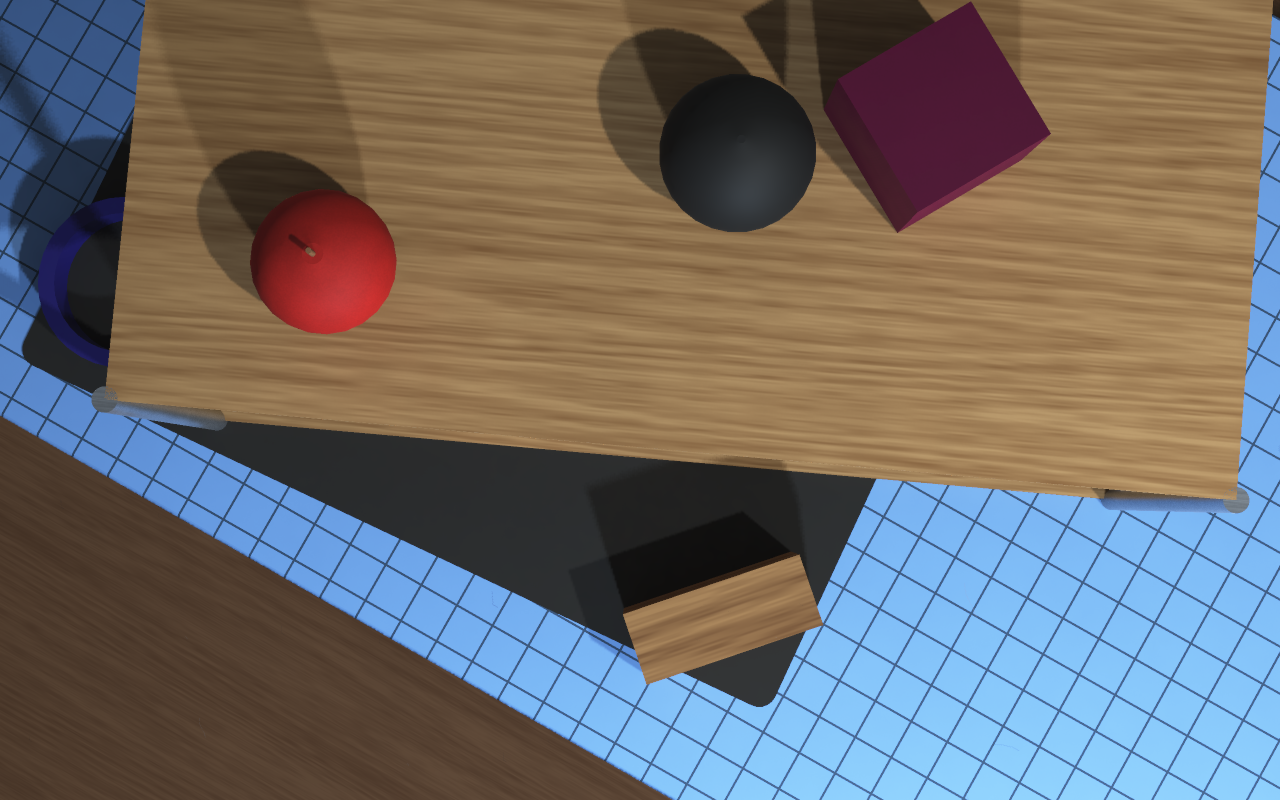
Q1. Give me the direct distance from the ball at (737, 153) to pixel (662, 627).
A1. About 31.7 centimeters apart.

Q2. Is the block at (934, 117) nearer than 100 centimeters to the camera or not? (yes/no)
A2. yes

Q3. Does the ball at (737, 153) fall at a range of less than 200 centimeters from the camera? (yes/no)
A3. yes

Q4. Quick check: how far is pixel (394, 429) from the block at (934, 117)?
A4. Estimated: 40.2 centimeters.

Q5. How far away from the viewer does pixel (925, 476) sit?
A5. It's roughly 108.3 centimeters from the lens.

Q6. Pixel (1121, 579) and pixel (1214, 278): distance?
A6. That's roughly 27.0 centimeters.

